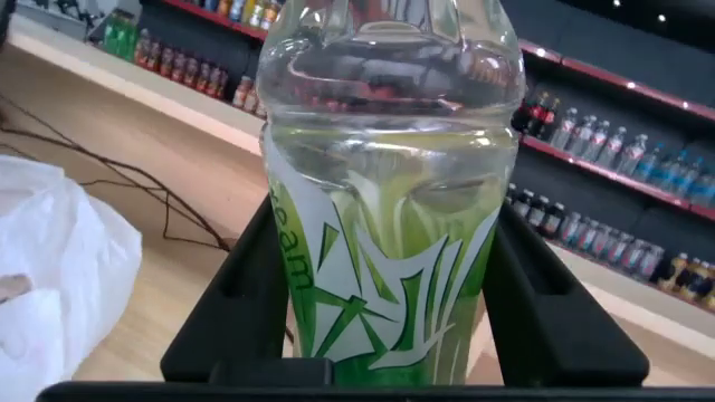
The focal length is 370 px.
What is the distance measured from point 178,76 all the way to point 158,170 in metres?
1.367

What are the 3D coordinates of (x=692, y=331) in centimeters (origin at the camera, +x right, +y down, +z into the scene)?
(31.7, 12.1, 33.9)

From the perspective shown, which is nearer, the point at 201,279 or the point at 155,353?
the point at 155,353

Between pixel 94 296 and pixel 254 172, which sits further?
pixel 254 172

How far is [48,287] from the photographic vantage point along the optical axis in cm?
26.5

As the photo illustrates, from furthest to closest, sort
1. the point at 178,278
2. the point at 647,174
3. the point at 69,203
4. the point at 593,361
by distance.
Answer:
the point at 647,174 → the point at 178,278 → the point at 69,203 → the point at 593,361

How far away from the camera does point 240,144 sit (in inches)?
16.60

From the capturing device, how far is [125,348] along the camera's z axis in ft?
0.995

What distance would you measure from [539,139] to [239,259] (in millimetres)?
1932

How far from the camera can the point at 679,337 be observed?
13.36 inches

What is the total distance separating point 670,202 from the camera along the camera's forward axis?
1.606 metres

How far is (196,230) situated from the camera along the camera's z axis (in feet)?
1.669

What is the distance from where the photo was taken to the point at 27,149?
563mm

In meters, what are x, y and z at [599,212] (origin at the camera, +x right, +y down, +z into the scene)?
(1.183, 0.052, 1.745)

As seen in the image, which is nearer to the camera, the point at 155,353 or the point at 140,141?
the point at 155,353

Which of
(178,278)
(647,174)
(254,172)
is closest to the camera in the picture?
(178,278)

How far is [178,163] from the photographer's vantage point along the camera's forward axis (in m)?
0.552

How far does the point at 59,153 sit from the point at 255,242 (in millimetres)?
664

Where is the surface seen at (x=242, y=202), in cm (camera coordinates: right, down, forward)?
(-16.6, 0.1, 54.3)

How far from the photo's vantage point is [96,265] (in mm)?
290

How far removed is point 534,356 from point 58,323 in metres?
0.296

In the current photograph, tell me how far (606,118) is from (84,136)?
6.656ft

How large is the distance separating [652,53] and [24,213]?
2.268 metres
